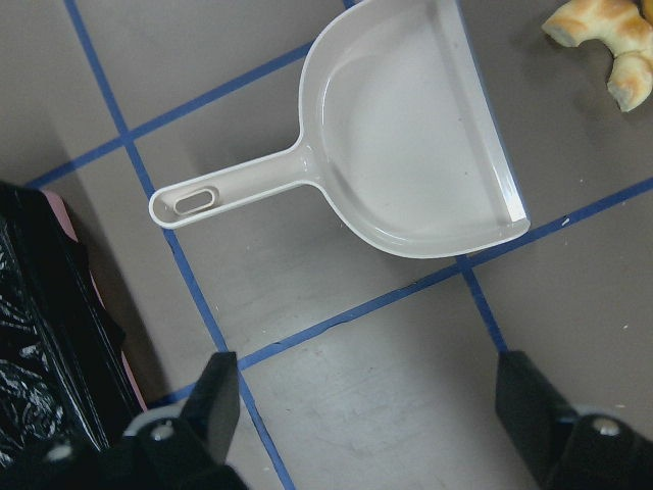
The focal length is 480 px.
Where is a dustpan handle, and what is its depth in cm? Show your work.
Position in the image: (189, 201)
Opposite edges: (150, 214), (311, 160)
Span in the image = √((311 - 150)² + (214 - 160)²) = 170 px
True span ≈ 12.8 cm
Distance from the camera = focal length × true span / span in the image = 480 × 12.8 / 170 = 36.1 cm
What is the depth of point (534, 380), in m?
0.12
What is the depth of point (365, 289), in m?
0.44
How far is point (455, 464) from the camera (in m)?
0.45
